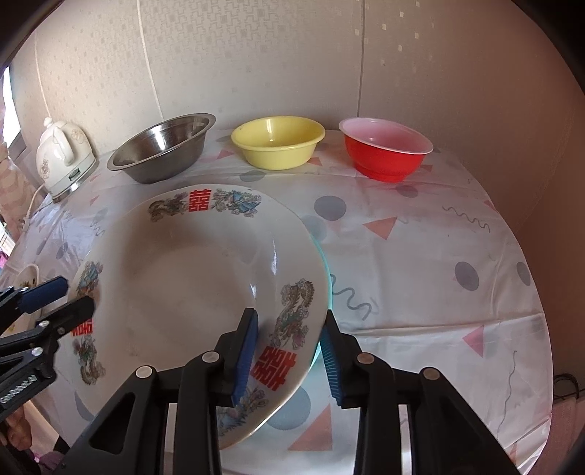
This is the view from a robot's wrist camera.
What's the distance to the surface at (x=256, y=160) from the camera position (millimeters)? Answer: 243 millimeters, roughly.
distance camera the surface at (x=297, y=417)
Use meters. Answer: The depth is 0.106 meters.
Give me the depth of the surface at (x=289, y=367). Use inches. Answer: Maybe 3.7 inches.
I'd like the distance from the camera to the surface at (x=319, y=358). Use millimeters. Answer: I'd say 128 millimeters.
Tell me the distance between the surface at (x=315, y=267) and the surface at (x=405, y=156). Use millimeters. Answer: Somewhere around 158 millimeters.
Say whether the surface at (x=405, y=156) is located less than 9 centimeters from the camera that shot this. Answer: no
